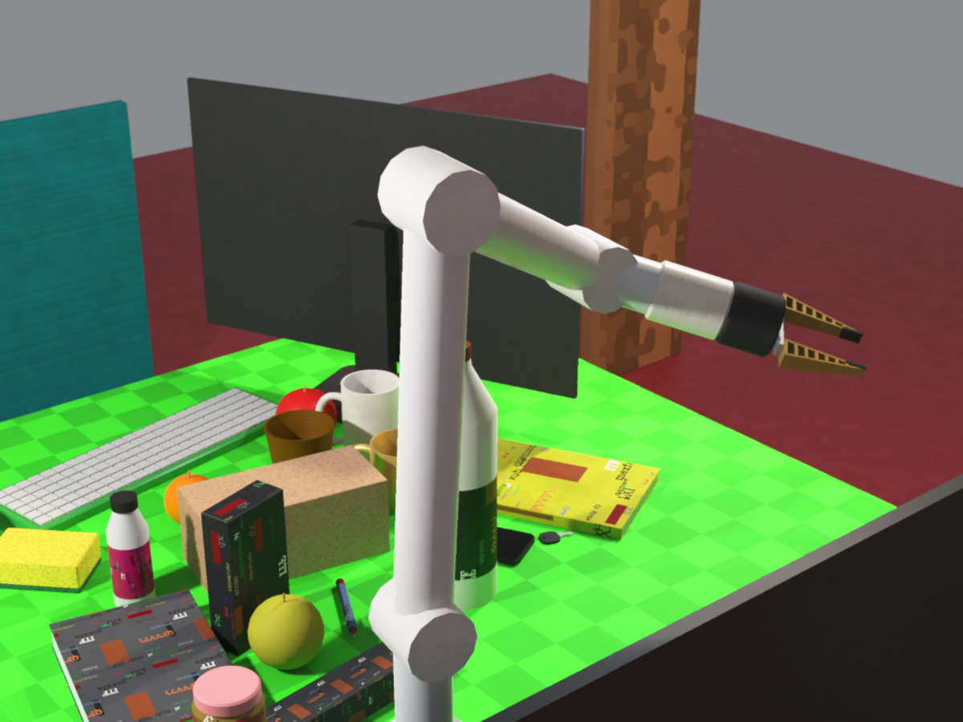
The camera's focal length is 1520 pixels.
Q1. Judge whether the bottle at 129,550 lies more than 1 m away from the camera. Return a boolean.
A1. true

Q2. Report the point-to-point distance between the monitor at 335,239 and the keyboard at 135,461.
A2. 0.42 m

Q3. Estimate the distance from the camera to the pencil at 346,606.
A3. 1.71 m

